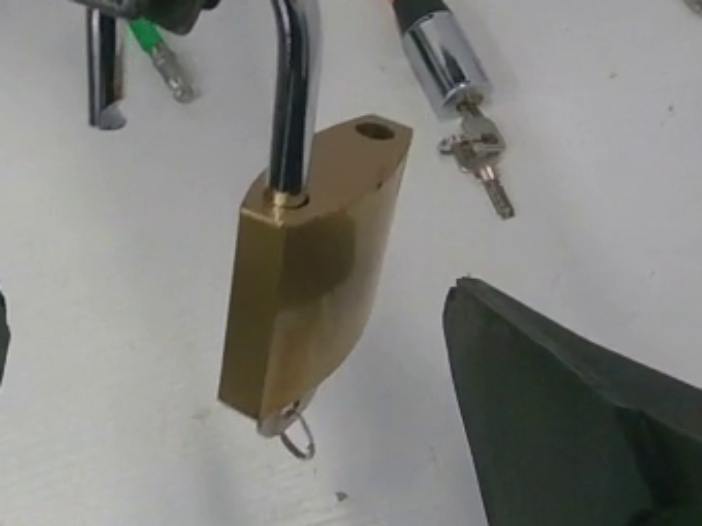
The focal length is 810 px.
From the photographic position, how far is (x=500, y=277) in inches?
12.92

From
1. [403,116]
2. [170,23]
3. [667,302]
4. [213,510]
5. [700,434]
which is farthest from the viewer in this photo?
[403,116]

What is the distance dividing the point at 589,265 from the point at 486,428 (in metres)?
0.21

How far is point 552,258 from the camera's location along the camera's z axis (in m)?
0.33

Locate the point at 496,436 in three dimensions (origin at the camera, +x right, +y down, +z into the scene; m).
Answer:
(0.022, 0.027, 0.131)

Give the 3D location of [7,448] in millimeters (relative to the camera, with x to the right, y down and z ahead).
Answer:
(-136, 74, 307)

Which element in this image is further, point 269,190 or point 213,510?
point 213,510

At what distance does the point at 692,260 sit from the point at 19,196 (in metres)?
0.28

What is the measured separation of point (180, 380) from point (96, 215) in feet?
0.28

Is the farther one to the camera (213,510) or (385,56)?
(385,56)

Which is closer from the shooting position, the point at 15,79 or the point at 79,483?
the point at 79,483

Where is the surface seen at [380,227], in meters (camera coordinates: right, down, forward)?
(0.005, -0.006, 0.138)

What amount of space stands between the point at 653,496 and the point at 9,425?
28.3 cm

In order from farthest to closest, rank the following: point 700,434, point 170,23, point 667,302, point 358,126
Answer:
point 667,302 → point 358,126 → point 170,23 → point 700,434

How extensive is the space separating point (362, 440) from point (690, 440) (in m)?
0.23

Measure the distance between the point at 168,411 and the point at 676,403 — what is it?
24.3 cm

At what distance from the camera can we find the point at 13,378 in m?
0.32

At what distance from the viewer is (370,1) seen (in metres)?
0.38

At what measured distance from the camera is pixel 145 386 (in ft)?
1.03

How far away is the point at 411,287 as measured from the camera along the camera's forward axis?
327 millimetres

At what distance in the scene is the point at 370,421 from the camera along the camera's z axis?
30.9 centimetres

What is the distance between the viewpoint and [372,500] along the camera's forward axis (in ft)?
0.98

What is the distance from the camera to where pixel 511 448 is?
0.405ft
